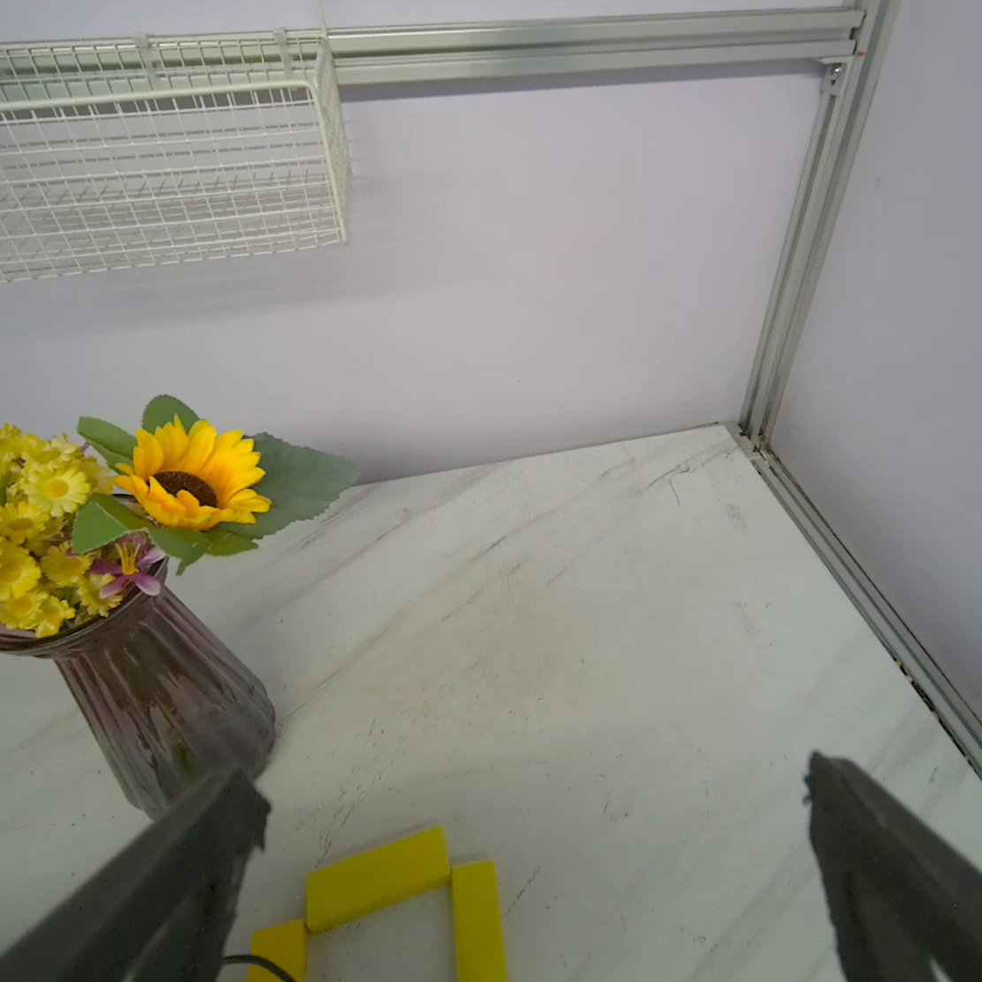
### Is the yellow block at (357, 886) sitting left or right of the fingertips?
Left.

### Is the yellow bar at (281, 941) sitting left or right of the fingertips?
Left.

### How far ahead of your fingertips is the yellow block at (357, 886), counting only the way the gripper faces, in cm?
16.6 centimetres.

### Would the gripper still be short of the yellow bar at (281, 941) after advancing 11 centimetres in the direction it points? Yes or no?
Yes.

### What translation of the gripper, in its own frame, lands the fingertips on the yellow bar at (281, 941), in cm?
15.2 centimetres to the left / 31.9 centimetres down / 13.9 centimetres forward.

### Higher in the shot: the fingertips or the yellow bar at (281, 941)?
The fingertips.

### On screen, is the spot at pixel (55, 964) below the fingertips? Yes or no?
Yes.

